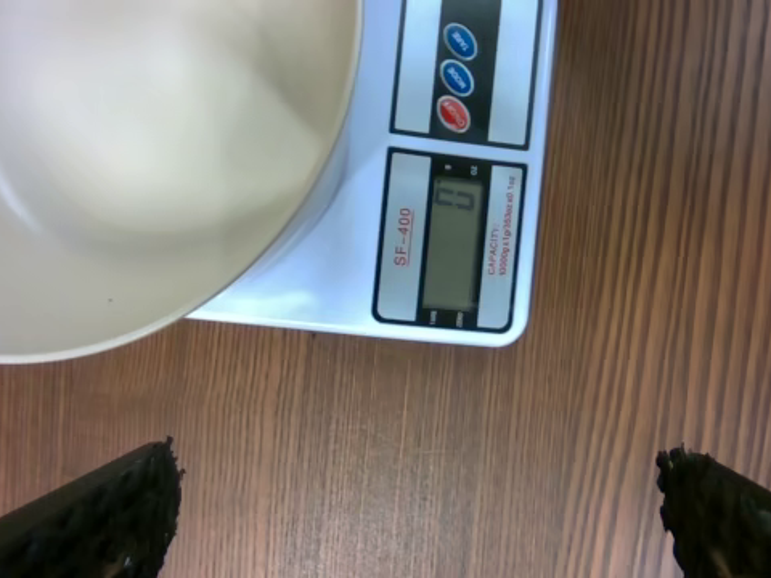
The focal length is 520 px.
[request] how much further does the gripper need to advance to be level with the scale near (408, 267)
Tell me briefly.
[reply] About 11.5 cm.
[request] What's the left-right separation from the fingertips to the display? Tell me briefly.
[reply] 0.7 cm right.
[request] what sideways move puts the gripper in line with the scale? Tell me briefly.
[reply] I'd say 0.9 cm left.
